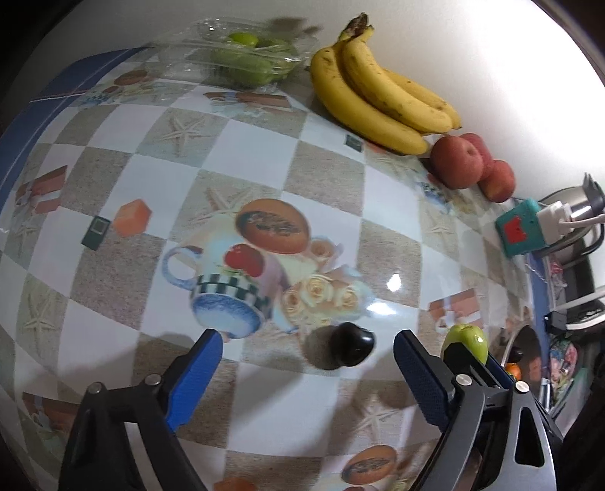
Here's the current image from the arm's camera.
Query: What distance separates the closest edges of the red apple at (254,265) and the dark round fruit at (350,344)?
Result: 58 mm
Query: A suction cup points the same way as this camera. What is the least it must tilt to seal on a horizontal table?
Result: 27 deg
